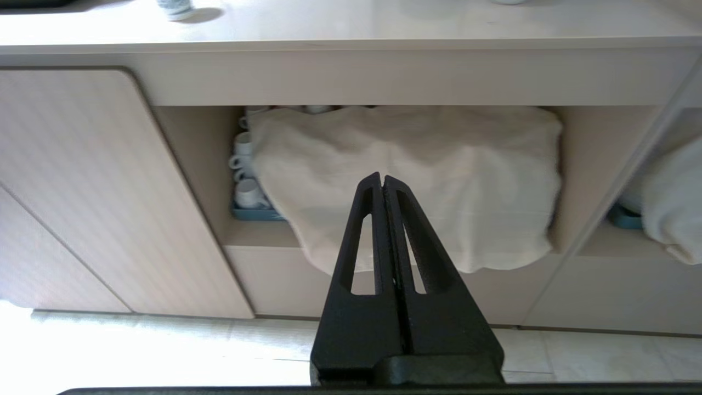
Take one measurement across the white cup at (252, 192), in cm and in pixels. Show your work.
Actual span ≈ 7.4 cm
Edges: (252, 179), (252, 208)
Apparent span = 208 − 179 = 29 px
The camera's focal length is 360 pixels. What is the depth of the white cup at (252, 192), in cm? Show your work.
Depth = focal length × actual span ÷ apparent span = 360 × 7.4 ÷ 29 = 91.9 cm
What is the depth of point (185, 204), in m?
0.753
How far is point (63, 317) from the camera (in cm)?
120.6
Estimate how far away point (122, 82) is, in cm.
55.5
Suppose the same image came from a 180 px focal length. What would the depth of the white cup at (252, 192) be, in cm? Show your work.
Depth = focal length × actual span ÷ apparent span = 180 × 7.4 ÷ 29 = 45.9 cm
